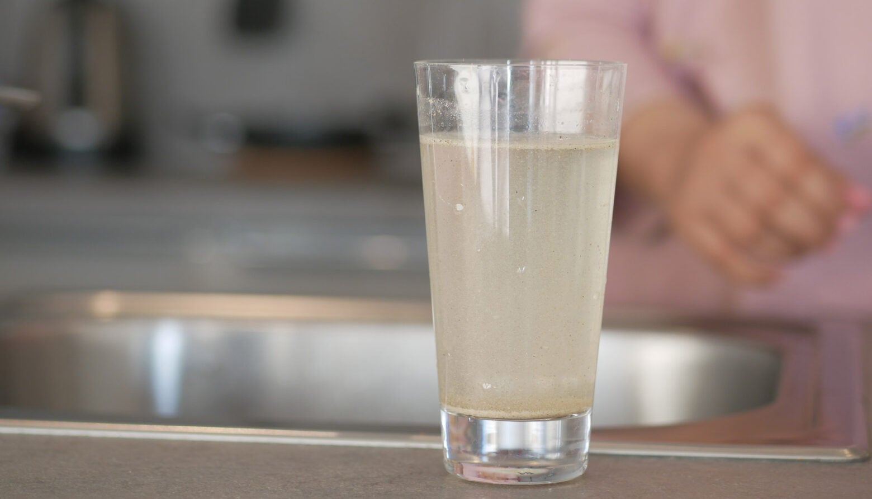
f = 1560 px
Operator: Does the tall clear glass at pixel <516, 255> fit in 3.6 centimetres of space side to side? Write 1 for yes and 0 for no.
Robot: 0
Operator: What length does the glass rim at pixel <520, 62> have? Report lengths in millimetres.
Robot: Somewhere around 75 millimetres.
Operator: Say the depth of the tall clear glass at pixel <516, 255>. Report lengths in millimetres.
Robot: Approximately 558 millimetres.
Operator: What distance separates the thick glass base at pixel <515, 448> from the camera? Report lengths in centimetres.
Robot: It's 56.2 centimetres away.
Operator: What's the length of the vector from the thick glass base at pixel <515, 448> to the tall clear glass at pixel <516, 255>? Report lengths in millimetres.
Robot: 70 millimetres
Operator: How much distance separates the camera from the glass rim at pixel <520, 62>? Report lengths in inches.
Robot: I'd say 21.5 inches.
